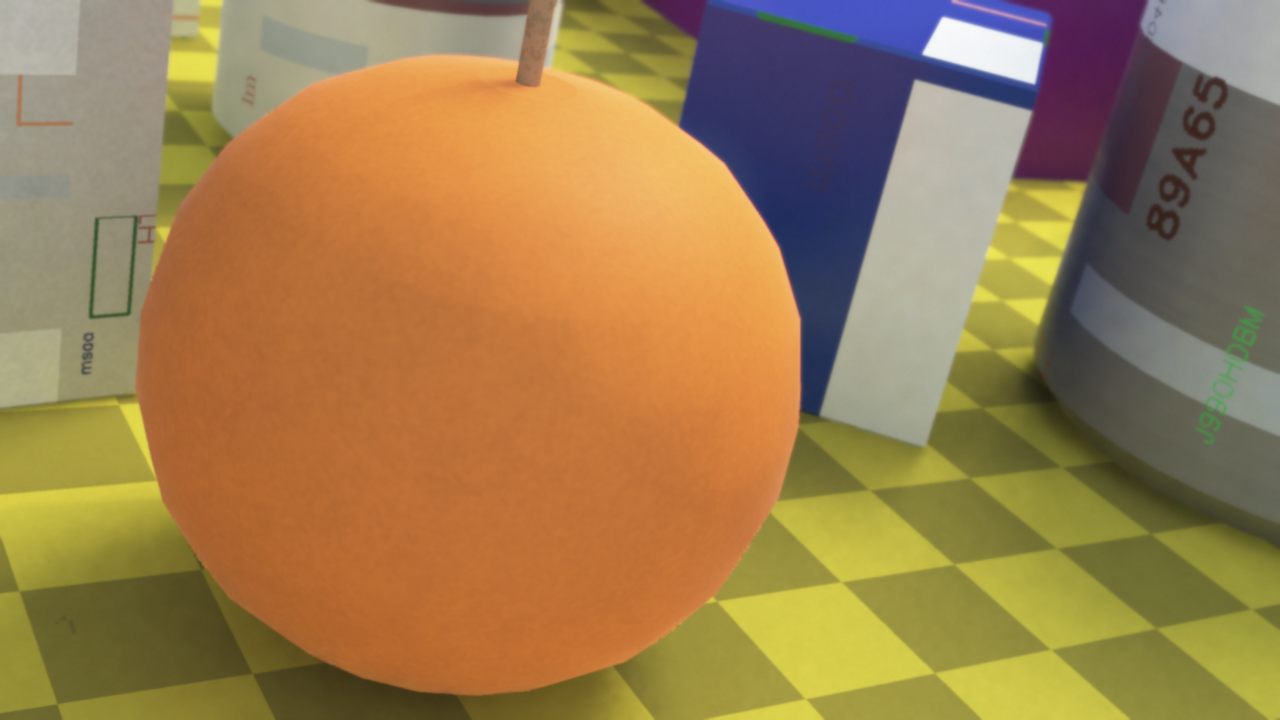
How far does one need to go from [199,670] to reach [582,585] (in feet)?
0.157

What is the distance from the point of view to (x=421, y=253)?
0.450 feet

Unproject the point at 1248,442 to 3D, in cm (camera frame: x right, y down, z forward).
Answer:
(9.0, 1.2, 23.6)

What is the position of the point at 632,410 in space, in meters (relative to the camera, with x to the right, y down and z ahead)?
(-0.001, 0.004, 0.140)

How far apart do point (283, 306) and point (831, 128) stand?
0.115 m

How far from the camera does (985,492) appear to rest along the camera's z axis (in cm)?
24.0

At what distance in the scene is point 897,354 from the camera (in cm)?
24.3

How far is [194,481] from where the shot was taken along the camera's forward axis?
0.147 m

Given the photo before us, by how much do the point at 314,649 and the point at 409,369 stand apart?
0.035m

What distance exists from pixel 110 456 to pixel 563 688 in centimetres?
6.7

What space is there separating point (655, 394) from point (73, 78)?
91 millimetres

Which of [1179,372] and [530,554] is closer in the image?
[530,554]

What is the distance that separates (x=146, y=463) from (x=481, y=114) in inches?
3.09

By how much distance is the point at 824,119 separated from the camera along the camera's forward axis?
233mm

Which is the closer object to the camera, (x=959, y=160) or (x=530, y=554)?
(x=530, y=554)

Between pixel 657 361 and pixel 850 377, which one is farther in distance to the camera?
pixel 850 377

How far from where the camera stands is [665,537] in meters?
0.146

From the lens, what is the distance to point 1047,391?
0.920 ft

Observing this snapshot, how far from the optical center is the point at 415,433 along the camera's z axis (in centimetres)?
13.6

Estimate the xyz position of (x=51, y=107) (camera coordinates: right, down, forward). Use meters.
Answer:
(-0.070, -0.030, 0.189)

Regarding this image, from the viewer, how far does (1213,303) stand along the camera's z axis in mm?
235
